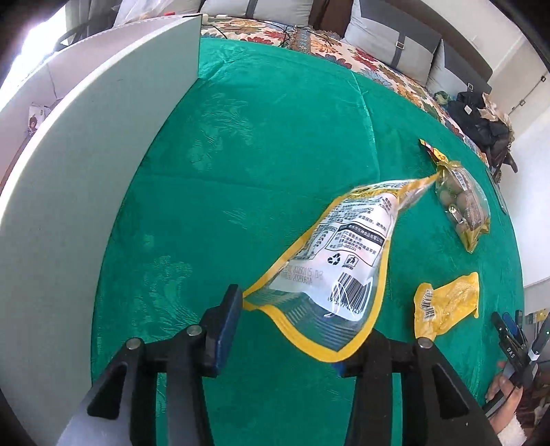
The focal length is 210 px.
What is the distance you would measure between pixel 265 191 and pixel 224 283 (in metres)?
0.08

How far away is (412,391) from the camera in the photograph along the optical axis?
48 millimetres

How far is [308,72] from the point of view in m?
0.28

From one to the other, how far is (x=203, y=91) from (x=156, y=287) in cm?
23.3

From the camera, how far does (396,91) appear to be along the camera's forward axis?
0.56 metres

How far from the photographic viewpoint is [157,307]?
0.12 m

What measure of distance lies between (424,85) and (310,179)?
1.30m

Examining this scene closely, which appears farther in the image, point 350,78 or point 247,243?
point 350,78

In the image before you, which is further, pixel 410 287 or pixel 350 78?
pixel 350 78

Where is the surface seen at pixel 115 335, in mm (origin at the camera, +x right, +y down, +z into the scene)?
(-118, 72, 107)

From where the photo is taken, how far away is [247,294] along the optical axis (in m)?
0.14

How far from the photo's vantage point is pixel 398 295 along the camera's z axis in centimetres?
17.0

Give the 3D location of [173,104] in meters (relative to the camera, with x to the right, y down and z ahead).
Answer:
(-0.117, -0.147, 0.182)

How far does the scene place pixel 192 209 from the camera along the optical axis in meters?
0.16

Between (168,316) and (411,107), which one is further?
(411,107)

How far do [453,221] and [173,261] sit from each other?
1.122 ft

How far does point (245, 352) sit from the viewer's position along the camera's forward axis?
129mm
